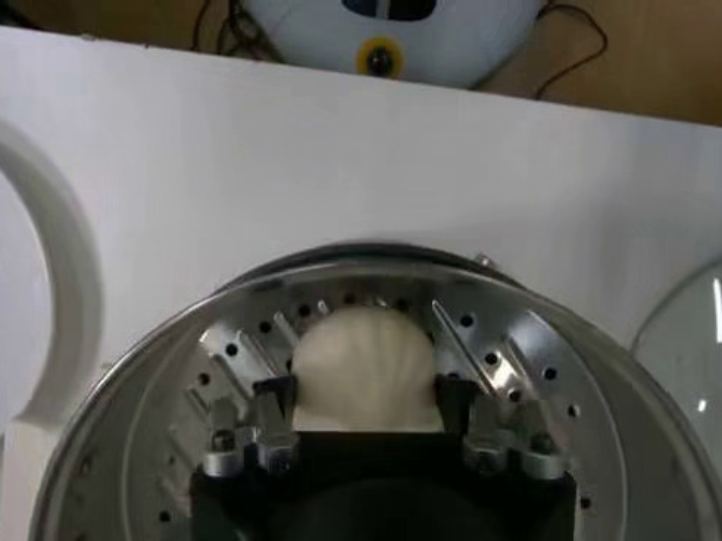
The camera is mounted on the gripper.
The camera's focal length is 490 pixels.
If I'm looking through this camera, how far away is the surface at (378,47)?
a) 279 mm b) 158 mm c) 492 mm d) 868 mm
d
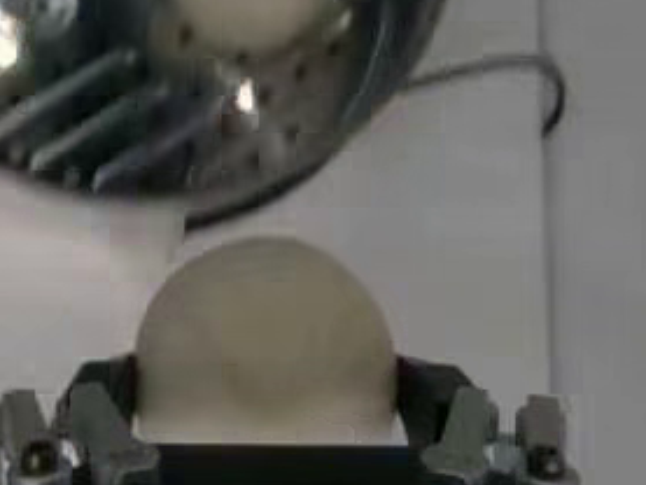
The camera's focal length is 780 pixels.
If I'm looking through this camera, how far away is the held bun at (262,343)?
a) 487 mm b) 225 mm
b
